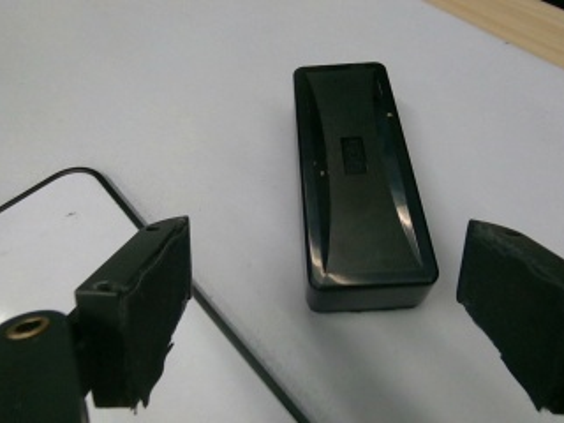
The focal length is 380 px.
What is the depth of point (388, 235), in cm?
15.0
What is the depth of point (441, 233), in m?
0.18
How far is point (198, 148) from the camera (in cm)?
21.4
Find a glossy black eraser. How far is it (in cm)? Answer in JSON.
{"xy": [371, 265], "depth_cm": 14.4}
